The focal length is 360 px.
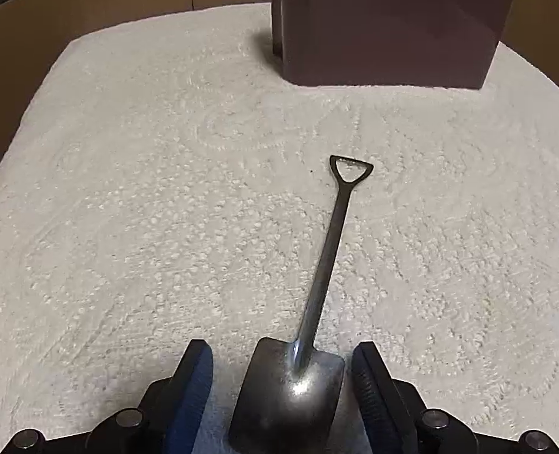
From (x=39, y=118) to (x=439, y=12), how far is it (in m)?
0.32

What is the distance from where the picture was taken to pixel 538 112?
254 mm

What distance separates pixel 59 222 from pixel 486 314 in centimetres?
21.1

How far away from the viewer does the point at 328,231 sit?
162 millimetres

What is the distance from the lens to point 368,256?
0.15 metres

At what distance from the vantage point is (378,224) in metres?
0.17

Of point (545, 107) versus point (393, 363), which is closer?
point (393, 363)

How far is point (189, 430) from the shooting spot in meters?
0.08

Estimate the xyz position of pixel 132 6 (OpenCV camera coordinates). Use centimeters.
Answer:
(-18.8, -28.8, 37.6)

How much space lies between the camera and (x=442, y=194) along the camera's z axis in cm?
17.9

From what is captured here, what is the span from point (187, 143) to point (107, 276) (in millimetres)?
93

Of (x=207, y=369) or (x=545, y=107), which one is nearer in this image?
(x=207, y=369)

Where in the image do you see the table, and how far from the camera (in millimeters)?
[138,232], 161 millimeters

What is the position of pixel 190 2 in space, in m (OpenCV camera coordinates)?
(-0.114, -0.294, 0.396)

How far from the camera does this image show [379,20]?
0.695 ft

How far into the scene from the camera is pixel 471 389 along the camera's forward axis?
0.372 ft

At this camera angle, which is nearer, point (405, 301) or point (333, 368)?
point (333, 368)

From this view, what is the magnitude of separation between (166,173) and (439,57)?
0.712 ft

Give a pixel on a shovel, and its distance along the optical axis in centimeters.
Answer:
(288, 403), 10.7 centimeters
